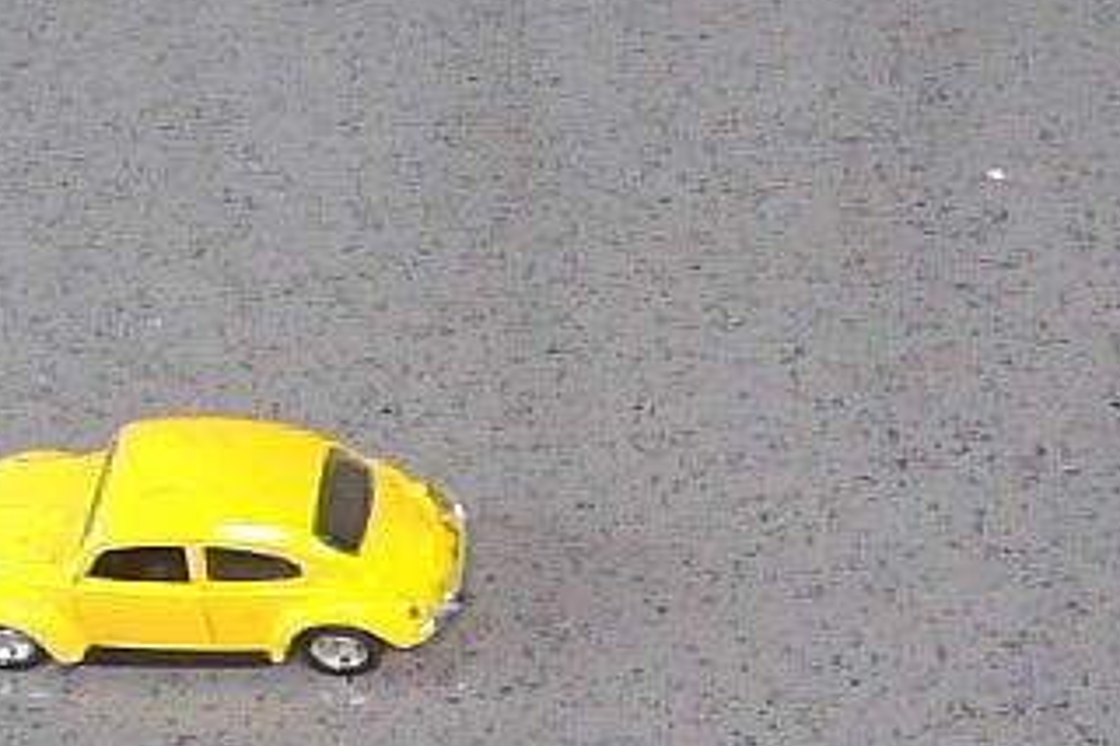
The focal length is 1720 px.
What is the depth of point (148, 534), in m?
0.339
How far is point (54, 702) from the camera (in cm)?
35.6
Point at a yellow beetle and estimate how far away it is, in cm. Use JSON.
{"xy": [211, 534], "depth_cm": 33.9}
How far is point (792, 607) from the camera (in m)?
0.371
